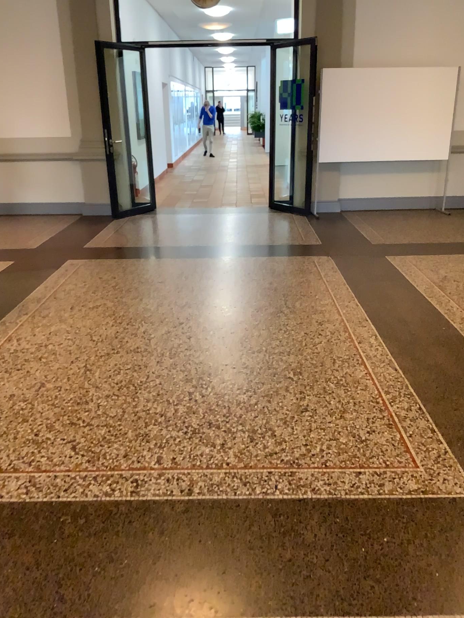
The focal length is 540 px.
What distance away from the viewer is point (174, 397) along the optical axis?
9.56ft

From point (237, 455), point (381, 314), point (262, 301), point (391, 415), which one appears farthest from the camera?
point (262, 301)

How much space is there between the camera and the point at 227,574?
1803 millimetres

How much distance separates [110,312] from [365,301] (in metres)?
2.00

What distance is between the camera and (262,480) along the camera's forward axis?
2.25m

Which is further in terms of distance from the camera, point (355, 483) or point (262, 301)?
point (262, 301)

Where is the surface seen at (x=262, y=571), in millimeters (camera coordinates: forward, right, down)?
(1811, 102, 881)

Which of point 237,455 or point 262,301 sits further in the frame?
point 262,301

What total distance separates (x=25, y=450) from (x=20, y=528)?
1.70 ft

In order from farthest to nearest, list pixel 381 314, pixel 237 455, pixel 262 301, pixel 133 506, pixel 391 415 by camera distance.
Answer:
pixel 262 301 → pixel 381 314 → pixel 391 415 → pixel 237 455 → pixel 133 506

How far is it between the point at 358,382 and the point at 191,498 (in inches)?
50.9

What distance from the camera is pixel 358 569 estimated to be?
71.4 inches

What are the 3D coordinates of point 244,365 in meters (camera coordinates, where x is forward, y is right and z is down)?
(3.28, 0.08, 0.34)

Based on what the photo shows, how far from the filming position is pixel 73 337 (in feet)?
12.2

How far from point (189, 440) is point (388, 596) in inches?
44.0

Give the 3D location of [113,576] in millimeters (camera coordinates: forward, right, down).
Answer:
(1801, -394, 892)

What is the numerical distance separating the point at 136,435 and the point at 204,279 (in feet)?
8.08

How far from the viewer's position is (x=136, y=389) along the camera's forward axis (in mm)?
2995

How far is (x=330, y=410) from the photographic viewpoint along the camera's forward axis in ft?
9.10

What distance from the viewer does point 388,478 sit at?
2.25 meters

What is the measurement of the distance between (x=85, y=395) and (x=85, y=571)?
1.24 metres

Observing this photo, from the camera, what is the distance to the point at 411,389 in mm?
2947

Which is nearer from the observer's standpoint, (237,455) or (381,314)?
(237,455)
